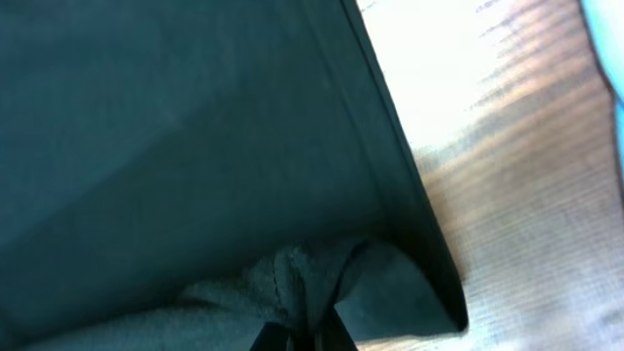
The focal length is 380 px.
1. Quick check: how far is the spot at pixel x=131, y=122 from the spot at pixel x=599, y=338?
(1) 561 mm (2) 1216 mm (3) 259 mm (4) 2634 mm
(3)
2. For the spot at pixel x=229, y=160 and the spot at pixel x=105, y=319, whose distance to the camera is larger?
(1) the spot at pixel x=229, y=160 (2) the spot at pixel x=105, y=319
(2)
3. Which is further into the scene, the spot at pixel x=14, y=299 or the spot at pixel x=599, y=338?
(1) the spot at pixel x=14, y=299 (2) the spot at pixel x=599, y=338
(1)
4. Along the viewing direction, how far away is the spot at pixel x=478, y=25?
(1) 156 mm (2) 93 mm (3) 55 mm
(1)
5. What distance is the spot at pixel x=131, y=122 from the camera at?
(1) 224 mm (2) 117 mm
(1)
